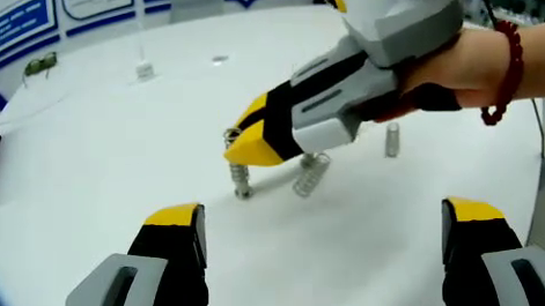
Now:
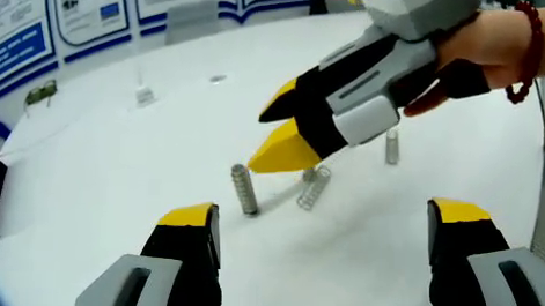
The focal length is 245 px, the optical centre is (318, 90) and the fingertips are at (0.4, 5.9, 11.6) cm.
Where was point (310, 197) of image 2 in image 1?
[307, 183]
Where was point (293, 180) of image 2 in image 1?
[290, 165]
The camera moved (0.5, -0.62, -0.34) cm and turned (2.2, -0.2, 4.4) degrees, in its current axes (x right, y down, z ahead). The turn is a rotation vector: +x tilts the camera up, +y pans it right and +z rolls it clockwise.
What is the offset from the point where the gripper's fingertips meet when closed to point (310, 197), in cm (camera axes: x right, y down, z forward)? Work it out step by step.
Same point in image 1: (307, 183)
Lens distortion: small
Without the rotation = (307, 183) rotated by (-2.2, 0.2, -4.4) degrees = (315, 194)
Shift in x = 315 − 310 = 5 px, too small to triangulate
Estimated depth ≈ 22.1 cm
Right of the camera ≈ -0.8 cm
Down from the camera ≈ 10.4 cm
Offset = (right, down, depth) − fingertips = (-0.8, 10.4, 22.1) − (0.4, 5.9, 11.6) = (-1.2, 4.5, 10.5) cm
Is that point where the fingertips would close? no
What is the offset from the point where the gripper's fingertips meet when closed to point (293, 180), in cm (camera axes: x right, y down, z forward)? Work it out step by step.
Same point in image 1: (290, 165)
Lens distortion: small
Without the rotation = (290, 165) rotated by (-2.2, 0.2, -4.4) degrees = (297, 177)
Shift in x = 297 − 293 = 4 px, too small to triangulate
Estimated depth ≈ 24.8 cm
Right of the camera ≈ -2.7 cm
Down from the camera ≈ 9.7 cm
Offset = (right, down, depth) − fingertips = (-2.7, 9.7, 24.8) − (0.4, 5.9, 11.6) = (-3.1, 3.8, 13.2) cm
Is that point where the fingertips would close? no
